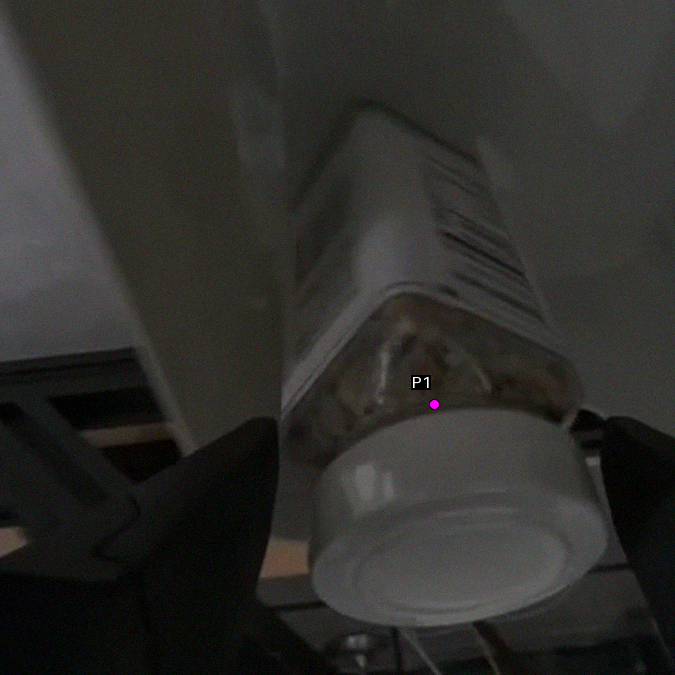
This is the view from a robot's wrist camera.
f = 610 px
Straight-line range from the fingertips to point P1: 2.0 centimeters.
